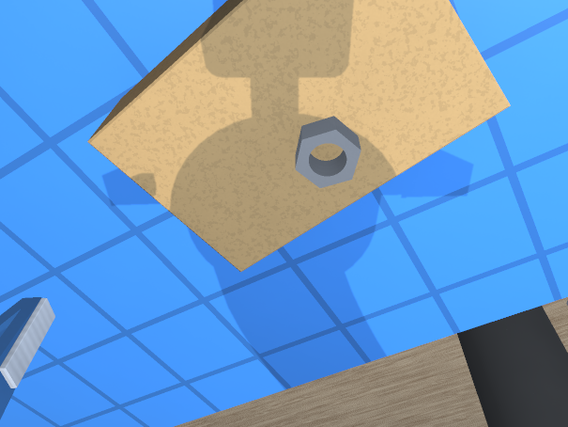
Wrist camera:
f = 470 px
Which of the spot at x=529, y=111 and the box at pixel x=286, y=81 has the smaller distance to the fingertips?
the box at pixel x=286, y=81

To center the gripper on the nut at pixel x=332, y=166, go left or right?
right

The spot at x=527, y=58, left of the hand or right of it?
right

